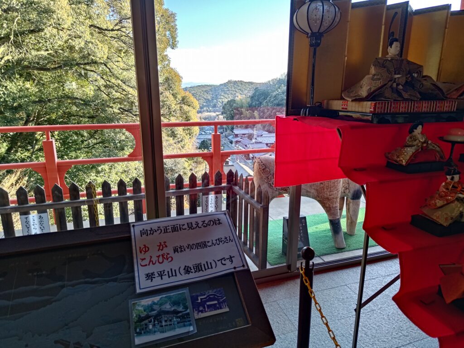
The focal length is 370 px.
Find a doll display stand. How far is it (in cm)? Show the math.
Pixel: (417, 167)
Opposite edges: (387, 167), (444, 167)
Apparent size = 444 - 387 = 57 px
Real size: about 20.8 cm
Depth = focal length * real size / apparent size = 370 * 20.8 / 57 = 135.0 cm
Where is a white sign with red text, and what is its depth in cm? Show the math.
Pixel: (185, 249)
Opposite edges: (133, 258), (238, 241)
Apparent size = sqrt((238 - 133)^2 + (258 - 241)^2) = 106 px
Real size: about 28.2 cm
Depth = focal length * real size / apparent size = 370 * 28.2 / 106 = 98.4 cm
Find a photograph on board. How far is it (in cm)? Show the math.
Pixel: (209, 303)
Opposite edges: (192, 306), (226, 299)
Apparent size = sqrt((226 - 192)^2 + (306 - 299)^2) = 35 px
Real size: about 8.4 cm
Depth = focal length * real size / apparent size = 370 * 8.4 / 35 = 88.8 cm
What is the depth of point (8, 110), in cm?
143.3
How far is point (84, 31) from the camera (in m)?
1.452
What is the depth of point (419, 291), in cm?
126.2
